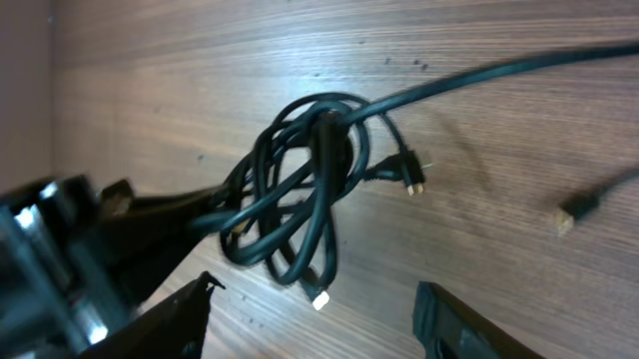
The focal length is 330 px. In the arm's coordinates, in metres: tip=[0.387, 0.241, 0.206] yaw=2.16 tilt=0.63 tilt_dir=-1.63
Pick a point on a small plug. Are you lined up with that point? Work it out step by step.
Small plug: at (580, 204)
Spot straight below the gripper: (442, 207)
Gap right in the image ≈ 0.093 m
Gap up in the image ≈ 0.010 m
Image right, in the arm's axes = (cos(yaw), sin(yaw)) = (cos(2.16), sin(2.16)) = (-0.556, 0.831)
Image up, in the arm's axes = (-sin(yaw), cos(yaw)) = (-0.831, -0.556)
Move = gap right · image right + gap up · image up = 0.093 · (-0.556, 0.831) + 0.010 · (-0.831, -0.556) = (-0.060, 0.072) m
Target = tip + move = (0.387, 0.241) + (-0.060, 0.072) = (0.327, 0.313) m
Length of the move = √((-0.060)² + 0.072²) = 0.094 m
Lined up (within 0.02 m)? 0.094 ≥ 0.02, so no
